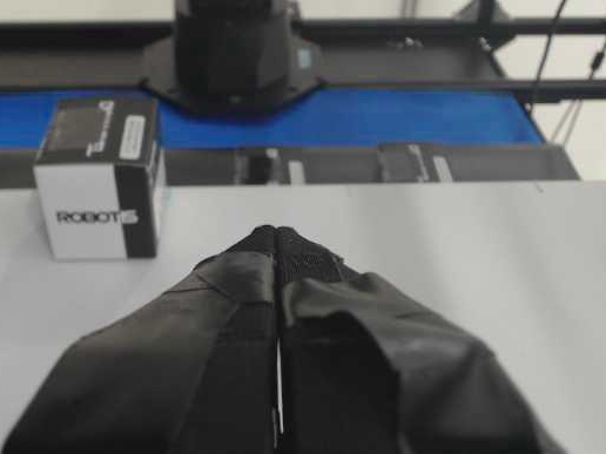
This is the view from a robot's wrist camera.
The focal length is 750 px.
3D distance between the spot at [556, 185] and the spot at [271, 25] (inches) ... 16.9
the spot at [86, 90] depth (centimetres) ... 78.9
